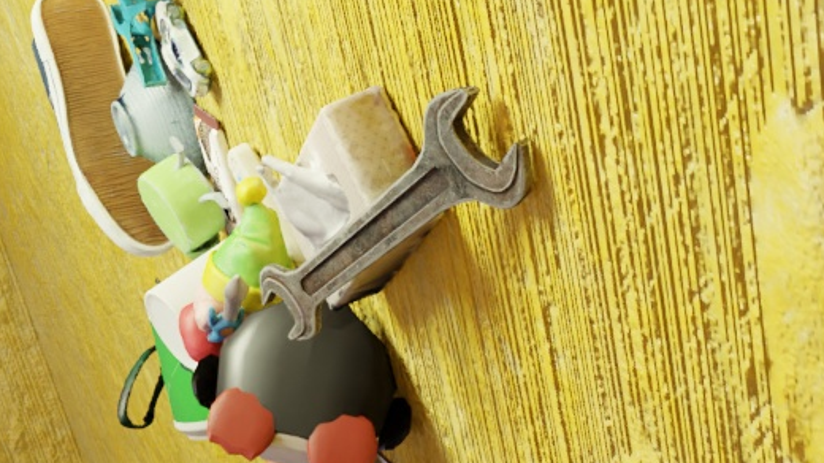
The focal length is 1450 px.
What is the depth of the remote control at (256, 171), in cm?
115.4
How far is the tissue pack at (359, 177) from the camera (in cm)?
92.6
